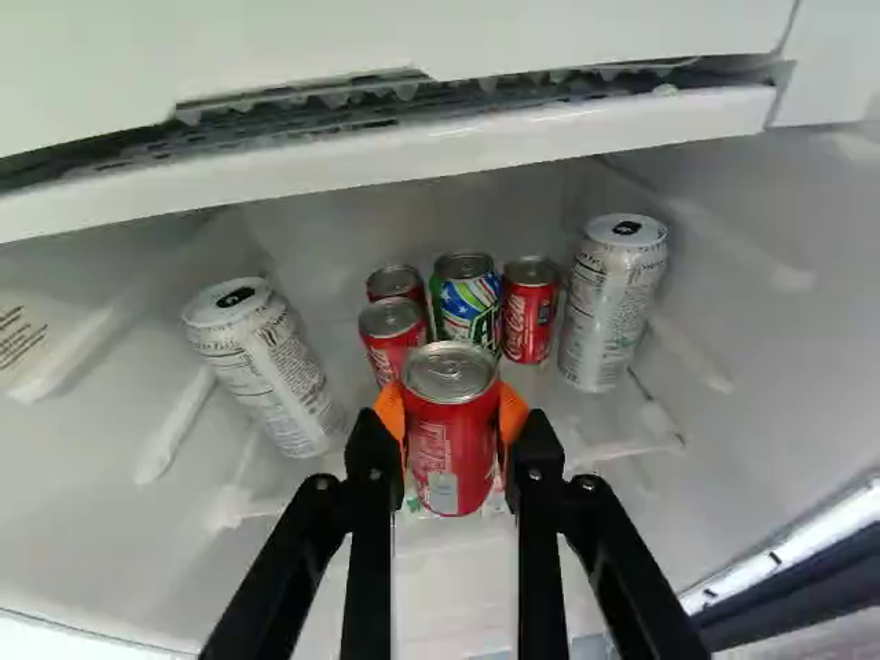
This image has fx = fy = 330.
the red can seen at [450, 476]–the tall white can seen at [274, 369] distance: 0.14 m
